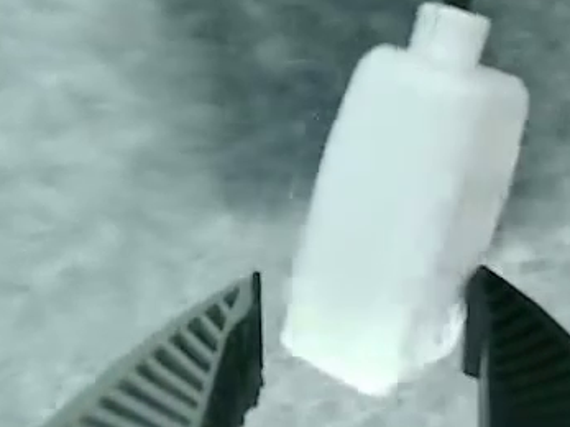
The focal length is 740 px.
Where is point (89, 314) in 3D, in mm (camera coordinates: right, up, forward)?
(-43, -22, 170)

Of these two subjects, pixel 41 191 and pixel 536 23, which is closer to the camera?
pixel 536 23

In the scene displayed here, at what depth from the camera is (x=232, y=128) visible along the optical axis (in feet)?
0.488

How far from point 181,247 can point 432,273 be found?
6.2cm

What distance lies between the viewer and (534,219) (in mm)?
149

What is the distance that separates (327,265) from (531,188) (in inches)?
2.04

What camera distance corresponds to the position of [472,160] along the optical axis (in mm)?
115

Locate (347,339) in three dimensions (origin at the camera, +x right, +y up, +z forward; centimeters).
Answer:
(1.0, -2.0, 12.1)

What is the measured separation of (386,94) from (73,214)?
0.254 ft

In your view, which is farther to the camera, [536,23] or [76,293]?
[76,293]

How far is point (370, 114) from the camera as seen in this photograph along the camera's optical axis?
0.379ft

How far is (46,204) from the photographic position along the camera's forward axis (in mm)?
159

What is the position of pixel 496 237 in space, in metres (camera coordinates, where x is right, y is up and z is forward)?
(0.044, -0.005, 0.152)

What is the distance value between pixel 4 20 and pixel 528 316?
10.9cm

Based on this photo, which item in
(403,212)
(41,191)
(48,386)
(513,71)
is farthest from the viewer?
(48,386)

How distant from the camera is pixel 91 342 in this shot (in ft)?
0.567

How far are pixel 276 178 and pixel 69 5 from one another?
5.1 centimetres

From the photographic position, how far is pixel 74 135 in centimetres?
15.2

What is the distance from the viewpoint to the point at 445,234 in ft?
0.385

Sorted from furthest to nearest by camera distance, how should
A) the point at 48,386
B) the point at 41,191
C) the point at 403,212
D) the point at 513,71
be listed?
the point at 48,386, the point at 41,191, the point at 513,71, the point at 403,212

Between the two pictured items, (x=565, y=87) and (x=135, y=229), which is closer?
(x=565, y=87)

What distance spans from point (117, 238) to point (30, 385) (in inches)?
1.76

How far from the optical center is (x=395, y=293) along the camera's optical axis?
119 millimetres
